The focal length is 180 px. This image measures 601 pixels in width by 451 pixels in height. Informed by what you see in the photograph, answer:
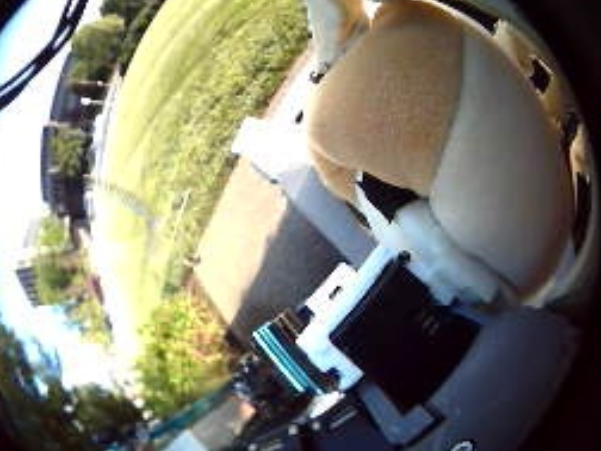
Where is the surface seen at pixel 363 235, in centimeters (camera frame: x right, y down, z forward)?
(16.6, 2.5, 47.2)

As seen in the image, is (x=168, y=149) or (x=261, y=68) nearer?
(x=261, y=68)

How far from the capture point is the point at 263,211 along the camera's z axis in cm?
127.9

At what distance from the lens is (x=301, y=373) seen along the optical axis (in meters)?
0.37

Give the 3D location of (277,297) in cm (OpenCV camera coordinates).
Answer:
(-15.8, 53.8, 129.8)

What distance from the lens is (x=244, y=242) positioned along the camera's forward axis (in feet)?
4.59

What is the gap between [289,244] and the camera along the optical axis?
1204mm

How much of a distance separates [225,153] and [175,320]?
1.77m

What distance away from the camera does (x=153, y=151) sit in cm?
221.9

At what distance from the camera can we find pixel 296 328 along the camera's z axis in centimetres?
38.3

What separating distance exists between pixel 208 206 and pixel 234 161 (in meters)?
0.53

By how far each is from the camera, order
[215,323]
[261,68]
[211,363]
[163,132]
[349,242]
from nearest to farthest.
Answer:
[349,242]
[261,68]
[211,363]
[215,323]
[163,132]

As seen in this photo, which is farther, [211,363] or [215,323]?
[215,323]

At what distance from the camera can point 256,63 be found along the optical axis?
44.56 inches

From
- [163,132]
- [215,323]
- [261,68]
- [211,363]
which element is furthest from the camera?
[163,132]

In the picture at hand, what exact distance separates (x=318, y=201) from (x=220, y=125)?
4.622ft

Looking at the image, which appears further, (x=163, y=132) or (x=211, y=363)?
(x=163, y=132)

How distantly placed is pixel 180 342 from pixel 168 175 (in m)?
2.06

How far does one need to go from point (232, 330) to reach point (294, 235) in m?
1.27

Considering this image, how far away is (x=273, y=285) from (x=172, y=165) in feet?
6.37

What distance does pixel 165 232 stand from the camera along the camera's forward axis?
2.07m

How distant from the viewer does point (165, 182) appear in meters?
2.00

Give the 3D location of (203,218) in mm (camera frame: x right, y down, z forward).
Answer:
(-952, -72, 1630)
